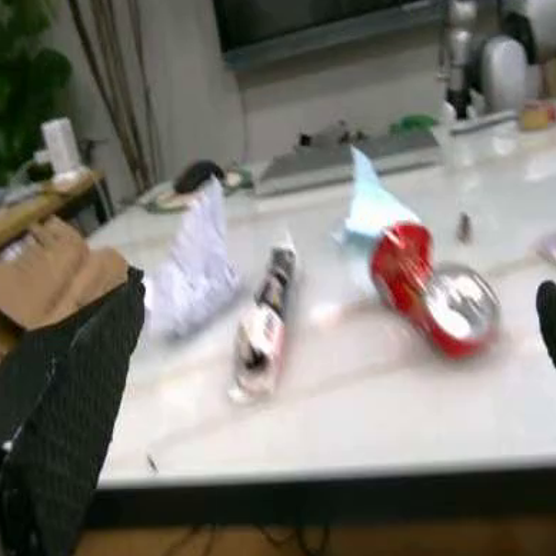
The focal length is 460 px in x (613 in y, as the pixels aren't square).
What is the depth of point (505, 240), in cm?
44.9
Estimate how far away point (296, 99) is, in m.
2.54
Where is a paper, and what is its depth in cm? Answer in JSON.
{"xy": [196, 282], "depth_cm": 44.9}
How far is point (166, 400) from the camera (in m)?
0.35
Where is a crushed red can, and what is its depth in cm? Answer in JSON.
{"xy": [449, 303], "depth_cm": 31.7}
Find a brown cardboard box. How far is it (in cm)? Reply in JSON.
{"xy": [49, 275], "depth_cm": 49.5}
